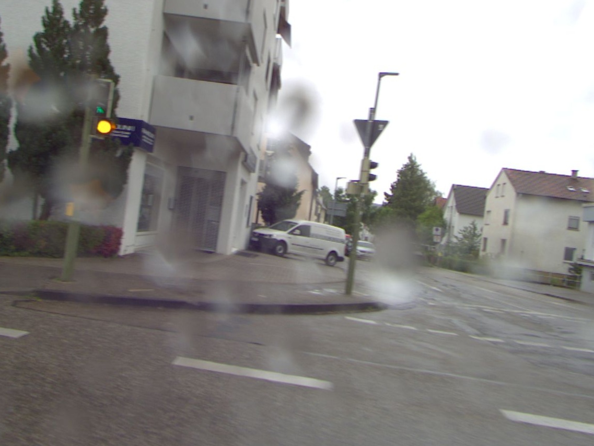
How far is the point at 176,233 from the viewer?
1630 cm

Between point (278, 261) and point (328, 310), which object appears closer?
point (328, 310)

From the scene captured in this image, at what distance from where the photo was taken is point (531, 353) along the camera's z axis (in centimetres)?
826

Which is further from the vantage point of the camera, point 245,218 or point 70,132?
point 245,218

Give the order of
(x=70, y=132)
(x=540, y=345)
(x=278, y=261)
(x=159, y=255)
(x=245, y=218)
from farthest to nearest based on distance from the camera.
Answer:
(x=245, y=218) → (x=278, y=261) → (x=159, y=255) → (x=70, y=132) → (x=540, y=345)

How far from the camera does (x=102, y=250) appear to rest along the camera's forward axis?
35.6ft

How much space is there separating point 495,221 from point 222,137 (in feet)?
155

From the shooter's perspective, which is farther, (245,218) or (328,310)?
(245,218)

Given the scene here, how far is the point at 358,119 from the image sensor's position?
1205 centimetres

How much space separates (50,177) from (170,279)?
3.01 meters

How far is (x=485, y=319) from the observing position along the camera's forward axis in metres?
12.0

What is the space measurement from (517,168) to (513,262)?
9825 mm

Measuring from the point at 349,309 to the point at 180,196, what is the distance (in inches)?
323

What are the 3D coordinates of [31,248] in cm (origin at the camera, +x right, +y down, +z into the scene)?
(-498, 45, 925)

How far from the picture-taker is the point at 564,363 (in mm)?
7737

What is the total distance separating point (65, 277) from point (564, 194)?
5100 cm

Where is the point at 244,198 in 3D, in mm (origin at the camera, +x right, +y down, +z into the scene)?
(-2070, -931, 20049)

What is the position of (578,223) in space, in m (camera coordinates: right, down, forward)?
(25.67, -0.01, 50.10)

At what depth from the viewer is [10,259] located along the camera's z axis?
863cm

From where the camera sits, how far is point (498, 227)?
5395 centimetres

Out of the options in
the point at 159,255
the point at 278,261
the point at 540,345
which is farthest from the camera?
the point at 278,261

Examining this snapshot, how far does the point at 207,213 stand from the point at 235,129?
4.53m

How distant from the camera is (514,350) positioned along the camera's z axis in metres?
8.38
